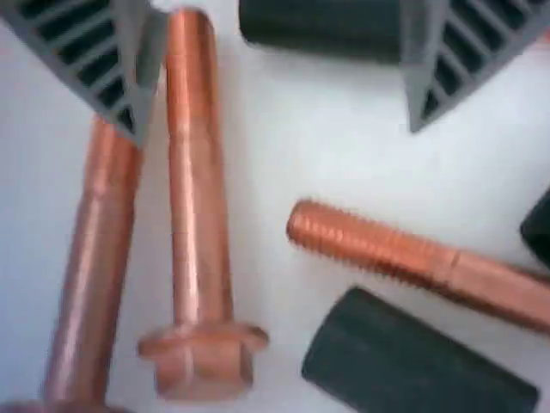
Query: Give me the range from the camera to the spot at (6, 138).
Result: 16.9 cm
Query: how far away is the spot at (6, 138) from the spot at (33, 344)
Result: 10.3 cm
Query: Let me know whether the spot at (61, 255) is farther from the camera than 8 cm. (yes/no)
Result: yes
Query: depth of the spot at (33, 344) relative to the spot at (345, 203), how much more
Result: 2.7 cm
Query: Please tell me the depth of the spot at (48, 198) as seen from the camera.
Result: 17.6 cm
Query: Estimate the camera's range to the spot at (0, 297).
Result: 19.0 cm
